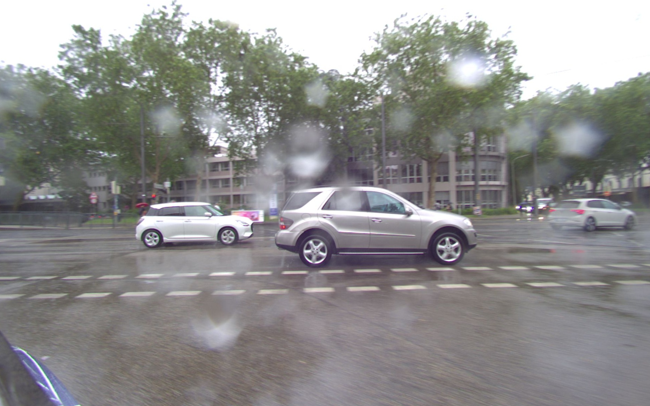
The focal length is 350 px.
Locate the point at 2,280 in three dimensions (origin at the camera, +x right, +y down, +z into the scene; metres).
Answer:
(-6.55, 1.53, 7.01)

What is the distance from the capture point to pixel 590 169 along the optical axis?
56914 mm

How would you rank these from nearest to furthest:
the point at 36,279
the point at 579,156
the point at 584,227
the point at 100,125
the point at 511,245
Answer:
the point at 36,279, the point at 511,245, the point at 584,227, the point at 100,125, the point at 579,156

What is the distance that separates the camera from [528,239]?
12.9m

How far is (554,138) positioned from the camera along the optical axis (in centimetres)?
6002

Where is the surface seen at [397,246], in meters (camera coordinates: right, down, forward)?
(1.57, 0.91, 7.54)

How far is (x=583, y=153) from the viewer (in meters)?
58.8

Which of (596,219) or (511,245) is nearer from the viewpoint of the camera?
(511,245)

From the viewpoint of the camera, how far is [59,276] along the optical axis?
7339 mm

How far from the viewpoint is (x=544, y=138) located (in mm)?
62995

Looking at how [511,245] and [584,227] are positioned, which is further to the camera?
[584,227]

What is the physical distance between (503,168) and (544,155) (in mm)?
12841

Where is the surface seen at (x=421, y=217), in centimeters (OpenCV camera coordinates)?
(209, 30, 758)

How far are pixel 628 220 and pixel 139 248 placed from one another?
2027cm

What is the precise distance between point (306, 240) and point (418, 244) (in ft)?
7.93

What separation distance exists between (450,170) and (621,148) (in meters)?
24.0

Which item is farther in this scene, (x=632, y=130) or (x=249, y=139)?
(x=632, y=130)

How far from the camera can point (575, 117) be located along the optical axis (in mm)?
58187

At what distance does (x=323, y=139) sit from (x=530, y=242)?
37.7 metres

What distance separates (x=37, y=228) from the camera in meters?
23.4

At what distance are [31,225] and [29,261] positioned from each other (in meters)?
19.9

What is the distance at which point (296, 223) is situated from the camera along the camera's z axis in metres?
7.55

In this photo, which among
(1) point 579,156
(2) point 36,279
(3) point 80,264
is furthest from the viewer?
(1) point 579,156
